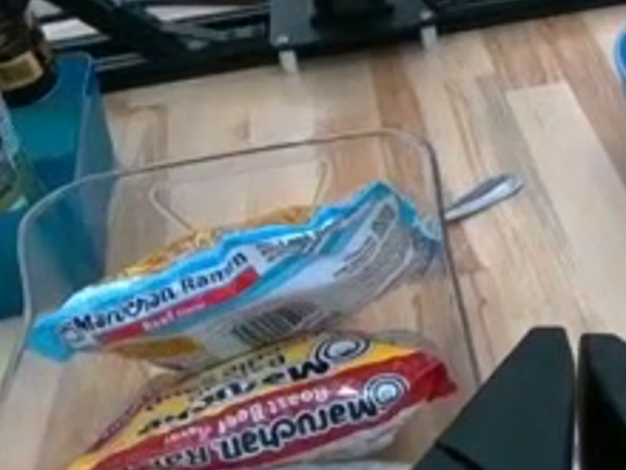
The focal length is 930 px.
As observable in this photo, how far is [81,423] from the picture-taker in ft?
1.491

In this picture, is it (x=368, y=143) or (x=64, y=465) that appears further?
(x=368, y=143)

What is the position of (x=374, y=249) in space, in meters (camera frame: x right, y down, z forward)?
(0.023, 0.005, 0.335)

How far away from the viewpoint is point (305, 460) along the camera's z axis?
32.3 cm

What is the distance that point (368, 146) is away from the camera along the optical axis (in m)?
0.593

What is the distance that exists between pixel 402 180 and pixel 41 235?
225 mm

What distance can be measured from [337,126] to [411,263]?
29.3 centimetres

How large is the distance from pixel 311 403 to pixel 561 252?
0.686ft

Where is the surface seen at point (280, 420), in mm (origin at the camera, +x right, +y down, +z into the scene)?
(-9, 62, 320)

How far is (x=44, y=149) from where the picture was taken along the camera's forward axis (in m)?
0.566

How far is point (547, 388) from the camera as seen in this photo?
0.083 meters

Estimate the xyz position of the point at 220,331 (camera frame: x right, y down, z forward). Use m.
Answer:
(-0.031, 0.035, 0.349)

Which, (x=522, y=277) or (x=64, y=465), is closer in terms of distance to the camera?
(x=64, y=465)

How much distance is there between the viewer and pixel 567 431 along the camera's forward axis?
7.5cm

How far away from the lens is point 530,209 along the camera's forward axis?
0.511 metres

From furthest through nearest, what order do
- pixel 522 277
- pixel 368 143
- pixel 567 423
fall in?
pixel 368 143
pixel 522 277
pixel 567 423

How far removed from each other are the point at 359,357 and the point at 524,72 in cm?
36.8

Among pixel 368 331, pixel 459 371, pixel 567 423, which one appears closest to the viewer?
pixel 567 423

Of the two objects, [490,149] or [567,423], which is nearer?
[567,423]

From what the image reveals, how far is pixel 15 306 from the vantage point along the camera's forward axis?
0.525 meters

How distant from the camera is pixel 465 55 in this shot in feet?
2.220

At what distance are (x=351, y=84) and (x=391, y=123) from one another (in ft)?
0.230

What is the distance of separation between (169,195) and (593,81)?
28.8 centimetres
